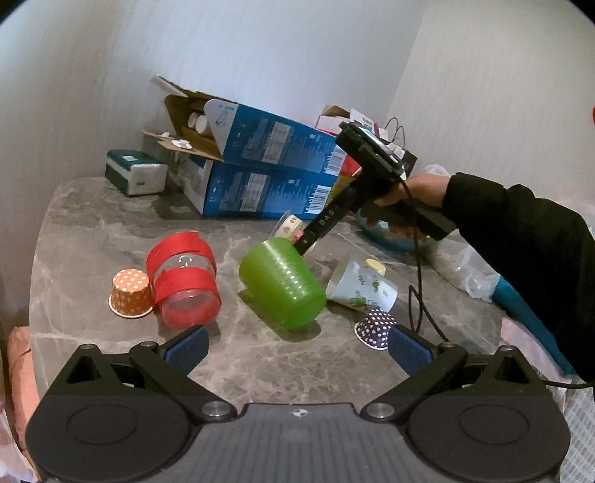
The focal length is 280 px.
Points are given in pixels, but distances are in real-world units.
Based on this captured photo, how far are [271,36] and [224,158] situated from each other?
44.5 cm

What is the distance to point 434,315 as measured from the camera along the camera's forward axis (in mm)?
426

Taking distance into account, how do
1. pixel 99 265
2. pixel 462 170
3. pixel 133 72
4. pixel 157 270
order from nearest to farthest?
pixel 157 270 → pixel 99 265 → pixel 133 72 → pixel 462 170

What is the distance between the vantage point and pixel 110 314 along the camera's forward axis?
0.693 ft

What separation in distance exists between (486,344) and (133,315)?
20.63 inches

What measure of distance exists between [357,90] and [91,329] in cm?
102.3

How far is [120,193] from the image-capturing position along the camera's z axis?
1.426 ft

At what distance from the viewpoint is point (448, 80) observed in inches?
31.75

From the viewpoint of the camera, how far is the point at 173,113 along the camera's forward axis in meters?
0.51

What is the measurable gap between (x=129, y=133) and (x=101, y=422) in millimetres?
628

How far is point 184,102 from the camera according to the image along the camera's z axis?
0.51m

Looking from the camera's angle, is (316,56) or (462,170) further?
(462,170)

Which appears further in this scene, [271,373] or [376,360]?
[376,360]

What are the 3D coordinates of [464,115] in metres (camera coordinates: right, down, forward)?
(0.634, -0.564, 0.803)

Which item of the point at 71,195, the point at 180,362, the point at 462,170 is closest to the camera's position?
the point at 180,362

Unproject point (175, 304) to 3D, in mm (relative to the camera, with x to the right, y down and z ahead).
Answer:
(-97, 32, 205)

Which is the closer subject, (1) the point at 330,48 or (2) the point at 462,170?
(1) the point at 330,48

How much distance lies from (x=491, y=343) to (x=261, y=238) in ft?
1.52

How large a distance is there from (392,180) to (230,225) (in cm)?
28.5

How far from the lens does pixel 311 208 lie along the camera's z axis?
624 millimetres

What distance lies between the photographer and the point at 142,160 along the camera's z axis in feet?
1.44

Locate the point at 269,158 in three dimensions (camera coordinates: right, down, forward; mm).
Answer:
(-50, -189, 472)

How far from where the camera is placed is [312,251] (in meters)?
0.48
